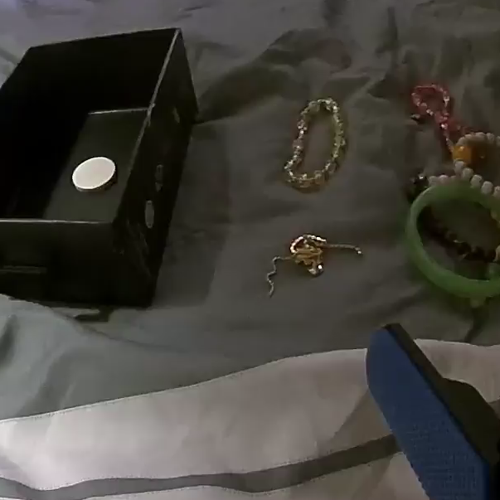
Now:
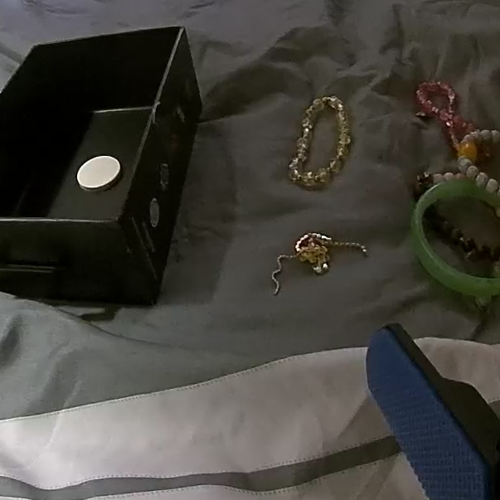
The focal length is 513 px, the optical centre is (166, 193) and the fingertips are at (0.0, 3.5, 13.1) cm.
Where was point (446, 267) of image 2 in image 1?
[440, 269]
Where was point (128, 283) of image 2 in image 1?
[119, 284]
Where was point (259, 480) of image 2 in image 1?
[253, 481]
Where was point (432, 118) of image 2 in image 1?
[427, 121]
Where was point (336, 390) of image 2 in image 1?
[328, 391]
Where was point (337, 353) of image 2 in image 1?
[330, 355]
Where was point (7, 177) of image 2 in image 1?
[2, 179]
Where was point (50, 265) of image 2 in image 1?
[43, 267]
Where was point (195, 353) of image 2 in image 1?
[188, 355]
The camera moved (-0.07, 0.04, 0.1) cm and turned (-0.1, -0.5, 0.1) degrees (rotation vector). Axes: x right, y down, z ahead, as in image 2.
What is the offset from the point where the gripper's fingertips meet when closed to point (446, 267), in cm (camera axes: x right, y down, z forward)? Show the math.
Same point in image 1: (440, 269)
Lens distortion: too large to triangulate
Depth: about 22.3 cm
Right of the camera: about 13.7 cm
Down from the camera: about 3.7 cm
Offset = (right, down, depth) - fingertips = (13.7, 3.7, 22.3) - (0.0, 3.5, 13.1) = (13.7, 0.2, 9.2) cm
Is that point where the fingertips would close? no
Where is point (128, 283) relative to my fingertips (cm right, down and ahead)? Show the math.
Same point in image 1: (119, 284)
Lens distortion: small
Corrected for the turn = (119, 284) rotated by (0.1, 0.5, -0.1) degrees = (124, 283)
Disparity in x = 124 - 128 = -4 px, too small to triangulate
Depth: about 25.0 cm
Right of the camera = (x - centre x) * depth / focal length = (128 - 166) * 25.0 / 513 = -1.9 cm
Down from the camera = (y - centre y) * depth / focal length = (283 - 193) * 25.0 / 513 = 4.4 cm
Offset = (right, down, depth) - fingertips = (-1.9, 4.4, 25.0) - (0.0, 3.5, 13.1) = (-1.9, 0.9, 11.9) cm
Is that point where the fingertips would close? no
